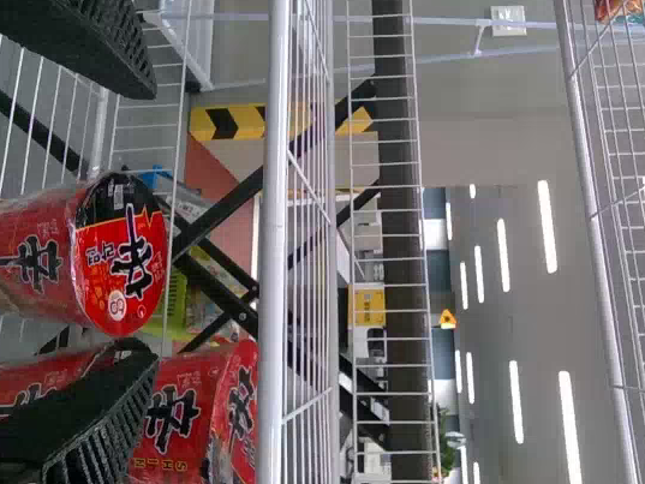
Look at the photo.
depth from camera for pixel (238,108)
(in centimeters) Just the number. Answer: 170.5
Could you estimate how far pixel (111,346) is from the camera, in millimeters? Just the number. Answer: 400
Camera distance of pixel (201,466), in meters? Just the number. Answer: 0.319
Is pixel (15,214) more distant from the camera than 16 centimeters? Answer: Yes.
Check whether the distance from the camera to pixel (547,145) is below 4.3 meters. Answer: Yes.
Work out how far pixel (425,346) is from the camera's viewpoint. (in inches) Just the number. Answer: 18.7
